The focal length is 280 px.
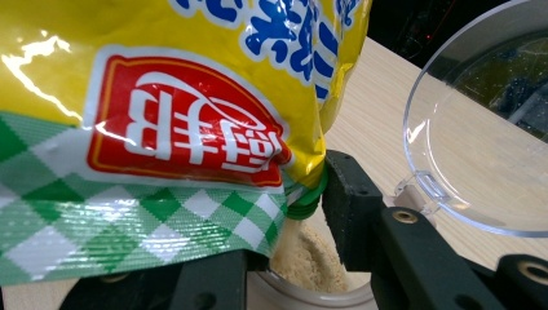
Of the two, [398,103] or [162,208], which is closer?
[162,208]

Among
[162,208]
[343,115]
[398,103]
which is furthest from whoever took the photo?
[398,103]

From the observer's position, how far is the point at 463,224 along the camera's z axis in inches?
10.18

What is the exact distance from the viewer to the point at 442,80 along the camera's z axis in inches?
4.72

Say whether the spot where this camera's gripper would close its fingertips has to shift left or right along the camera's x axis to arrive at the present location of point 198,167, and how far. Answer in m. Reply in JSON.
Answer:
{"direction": "left", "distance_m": 0.025}

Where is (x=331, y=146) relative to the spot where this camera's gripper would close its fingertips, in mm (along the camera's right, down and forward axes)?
(53, -15, 185)

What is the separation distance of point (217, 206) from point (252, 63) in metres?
0.035

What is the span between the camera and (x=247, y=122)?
68 mm

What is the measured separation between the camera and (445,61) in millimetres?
115

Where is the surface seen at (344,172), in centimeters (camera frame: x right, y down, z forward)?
(2.3, 0.6, 9.0)

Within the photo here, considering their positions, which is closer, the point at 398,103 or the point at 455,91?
the point at 455,91

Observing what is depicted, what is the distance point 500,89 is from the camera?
0.111m

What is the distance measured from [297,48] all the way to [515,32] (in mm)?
89

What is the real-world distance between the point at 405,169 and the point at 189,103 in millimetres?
284

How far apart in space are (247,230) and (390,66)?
0.505 meters

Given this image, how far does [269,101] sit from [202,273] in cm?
4.2

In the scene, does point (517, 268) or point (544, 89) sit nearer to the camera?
point (517, 268)

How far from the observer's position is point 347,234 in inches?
3.13

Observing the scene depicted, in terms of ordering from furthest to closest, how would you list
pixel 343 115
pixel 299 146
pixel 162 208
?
1. pixel 343 115
2. pixel 299 146
3. pixel 162 208

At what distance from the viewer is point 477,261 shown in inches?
9.13

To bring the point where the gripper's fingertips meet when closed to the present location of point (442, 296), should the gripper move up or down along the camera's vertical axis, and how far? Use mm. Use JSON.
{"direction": "down", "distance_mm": 19}

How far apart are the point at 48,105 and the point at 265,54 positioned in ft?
0.146

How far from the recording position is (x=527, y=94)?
0.106 metres

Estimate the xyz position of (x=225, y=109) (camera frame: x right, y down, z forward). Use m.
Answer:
(-0.011, -0.011, 0.065)

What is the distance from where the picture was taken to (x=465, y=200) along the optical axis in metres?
0.113

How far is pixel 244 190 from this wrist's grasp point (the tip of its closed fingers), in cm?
4.6

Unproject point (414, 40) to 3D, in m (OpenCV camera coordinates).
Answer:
(0.881, -0.715, 1.747)
